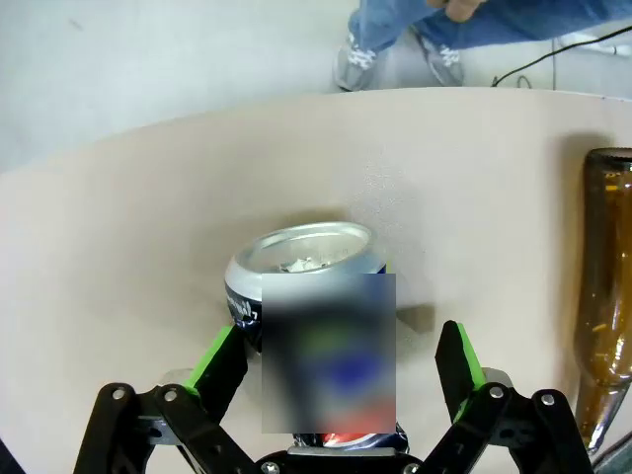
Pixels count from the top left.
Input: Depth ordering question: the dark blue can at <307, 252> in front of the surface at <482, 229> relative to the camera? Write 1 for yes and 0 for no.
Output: 1
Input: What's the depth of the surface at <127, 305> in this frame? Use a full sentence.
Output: Along the camera's viewing axis, the surface at <127, 305> is 12.6 cm out.
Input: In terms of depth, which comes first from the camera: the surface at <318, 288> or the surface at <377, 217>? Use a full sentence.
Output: Looking at the surface at <318, 288> and the surface at <377, 217>, what sits nearer the lens is the surface at <318, 288>.
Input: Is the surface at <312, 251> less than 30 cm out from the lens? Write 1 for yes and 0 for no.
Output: 1
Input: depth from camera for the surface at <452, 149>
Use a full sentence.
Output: The surface at <452, 149> is at a depth of 13.3 cm.
